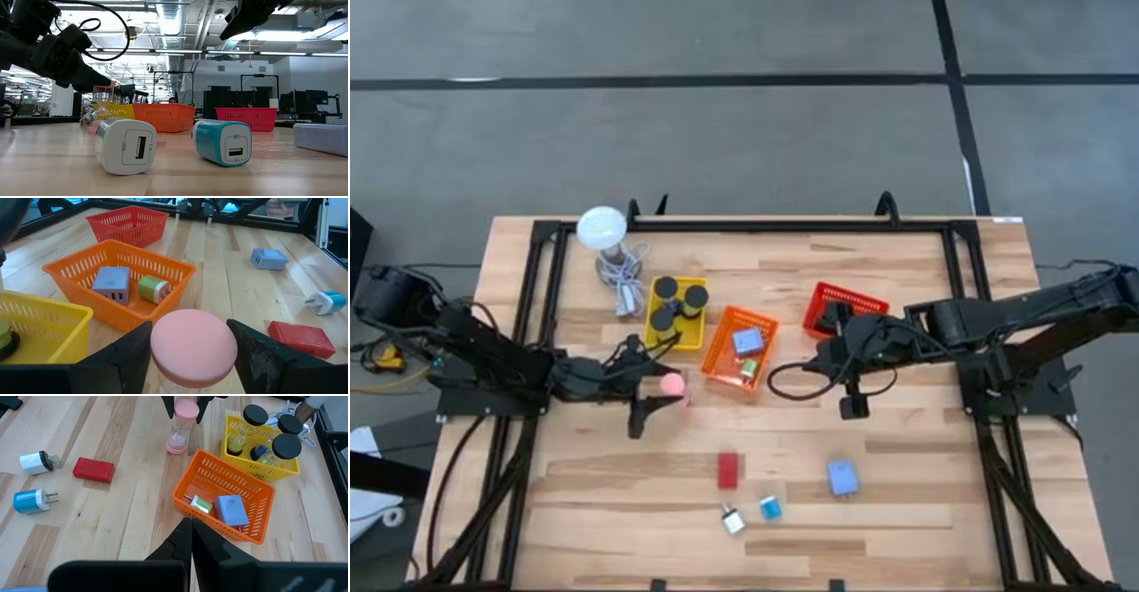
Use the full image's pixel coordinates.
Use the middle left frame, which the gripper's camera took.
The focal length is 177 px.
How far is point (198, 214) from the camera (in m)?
0.571
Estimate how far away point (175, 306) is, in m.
0.244
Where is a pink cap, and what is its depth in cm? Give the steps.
Position in the image: (193, 344)
Edges: (152, 351), (237, 351)
Apparent size = 237 − 152 = 85 px
Actual size ≈ 4.1 cm
Depth = focal length × actual size / apparent size = 177 × 4.1 / 85 = 8.5 cm
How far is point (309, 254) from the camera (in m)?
0.443
